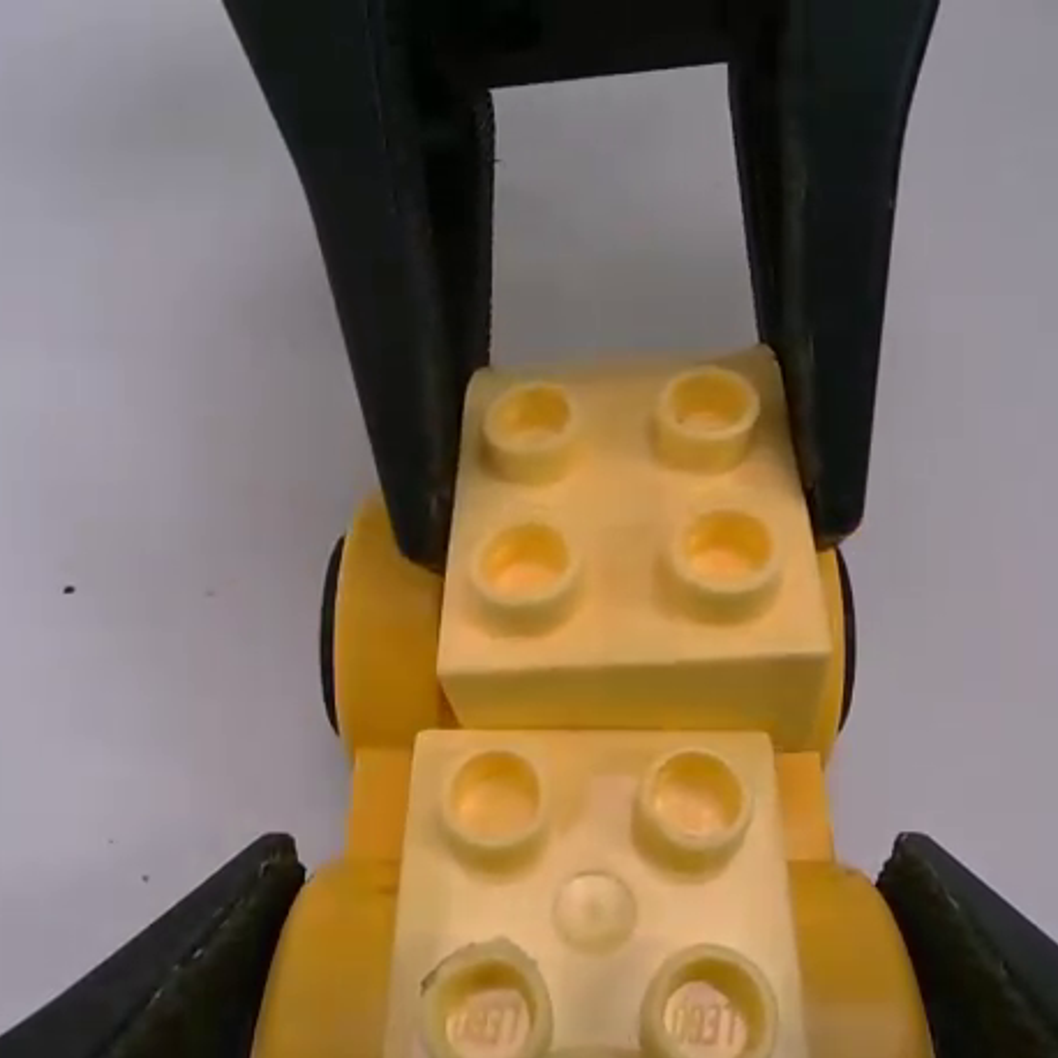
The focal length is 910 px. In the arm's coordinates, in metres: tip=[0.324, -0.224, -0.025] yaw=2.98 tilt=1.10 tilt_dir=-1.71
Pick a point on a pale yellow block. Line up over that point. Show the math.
Pale yellow block: pixel (599, 892)
Spot straight below the gripper: (580, 890)
Gap right in the picture ≈ 0.002 m
Gap up in the picture ≈ -0.008 m
Picture right, in the arm's axes = (cos(yaw), sin(yaw)) = (cos(2.98), sin(2.98)) = (-0.987, 0.161)
Picture up, in the arm's axes = (-sin(yaw), cos(yaw)) = (-0.161, -0.987)
Move = gap right × picture right + gap up × picture up = 0.002 × (-0.987, 0.161) + (-0.008) × (-0.161, -0.987) = (-0.001, 0.008) m
New position = tip + move = (0.324, -0.224) + (-0.001, 0.008) = (0.323, -0.216) m
Distance to move = √((-0.001)² + 0.008²) = 0.008 m
Lined up to begin with (within 0.02 m)? 0.008 < 0.02, so yes
